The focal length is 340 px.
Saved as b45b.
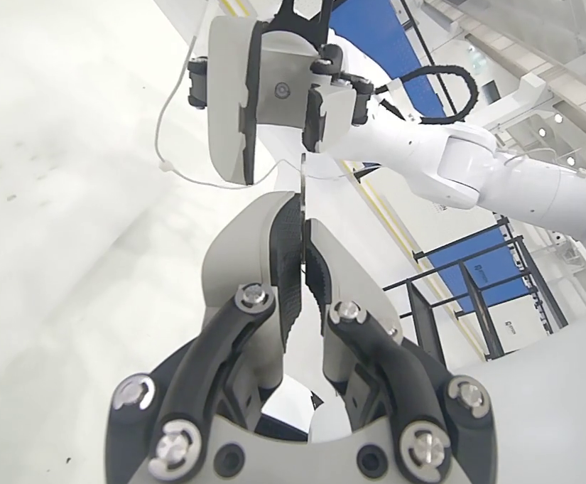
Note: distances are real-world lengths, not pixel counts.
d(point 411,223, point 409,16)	7.5 ft
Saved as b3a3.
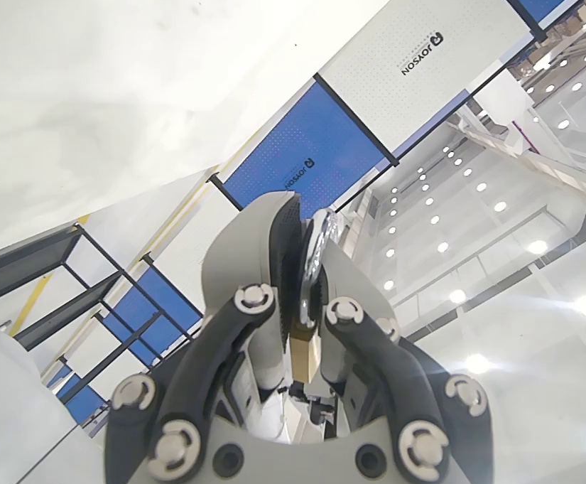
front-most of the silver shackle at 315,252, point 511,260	the silver shackle at 315,252
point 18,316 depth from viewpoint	8.7 ft
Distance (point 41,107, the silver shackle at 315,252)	0.6 ft
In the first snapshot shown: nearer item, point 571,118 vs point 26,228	point 26,228
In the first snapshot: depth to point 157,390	0.2 ft
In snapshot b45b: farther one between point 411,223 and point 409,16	point 411,223
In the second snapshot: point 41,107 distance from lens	0.6 ft
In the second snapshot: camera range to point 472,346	16.6 ft
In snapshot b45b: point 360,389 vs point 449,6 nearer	point 360,389
